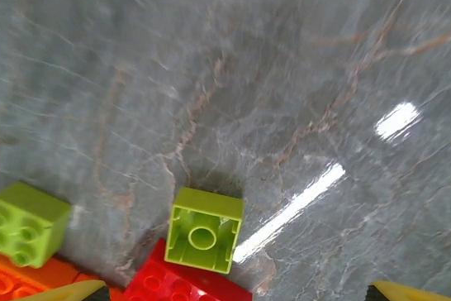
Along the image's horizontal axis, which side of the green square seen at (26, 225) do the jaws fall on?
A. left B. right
B
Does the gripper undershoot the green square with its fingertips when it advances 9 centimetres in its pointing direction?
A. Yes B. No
B
